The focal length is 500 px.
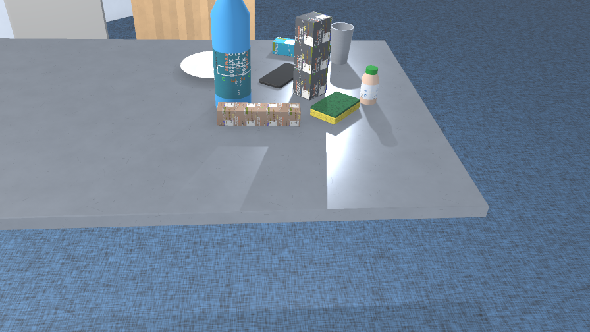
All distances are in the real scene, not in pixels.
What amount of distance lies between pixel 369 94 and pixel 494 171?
5.220 feet

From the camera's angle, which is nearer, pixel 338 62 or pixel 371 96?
pixel 371 96

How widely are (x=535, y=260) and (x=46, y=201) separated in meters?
1.878

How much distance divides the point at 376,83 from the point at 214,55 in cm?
40.6

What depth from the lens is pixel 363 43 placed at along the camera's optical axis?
1.638m

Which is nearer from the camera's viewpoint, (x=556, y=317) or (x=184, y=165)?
(x=184, y=165)

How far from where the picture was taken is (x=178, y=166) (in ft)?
3.359

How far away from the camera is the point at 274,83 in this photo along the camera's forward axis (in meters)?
1.342

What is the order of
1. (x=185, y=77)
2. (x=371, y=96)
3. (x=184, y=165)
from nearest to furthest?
(x=184, y=165) → (x=371, y=96) → (x=185, y=77)

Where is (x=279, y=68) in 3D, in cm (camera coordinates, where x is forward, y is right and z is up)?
(142.8, -4.4, 28.0)

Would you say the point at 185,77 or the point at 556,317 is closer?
the point at 185,77

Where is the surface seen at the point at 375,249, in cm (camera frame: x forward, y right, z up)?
(208.3, 33.3, -35.0)

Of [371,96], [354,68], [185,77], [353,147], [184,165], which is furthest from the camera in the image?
[354,68]

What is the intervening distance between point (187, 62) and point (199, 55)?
5.8cm

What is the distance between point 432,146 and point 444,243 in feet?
3.679

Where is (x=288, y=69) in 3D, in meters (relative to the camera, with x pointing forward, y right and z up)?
(1.423, -0.018, 0.275)

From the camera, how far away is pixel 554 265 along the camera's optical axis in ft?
6.713

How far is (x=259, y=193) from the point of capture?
0.962m

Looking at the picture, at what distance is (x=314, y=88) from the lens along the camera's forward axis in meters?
1.280

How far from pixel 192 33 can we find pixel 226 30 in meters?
1.435

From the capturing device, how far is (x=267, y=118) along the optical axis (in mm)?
1159

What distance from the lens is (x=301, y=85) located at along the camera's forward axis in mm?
1283

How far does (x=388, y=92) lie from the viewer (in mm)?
1344
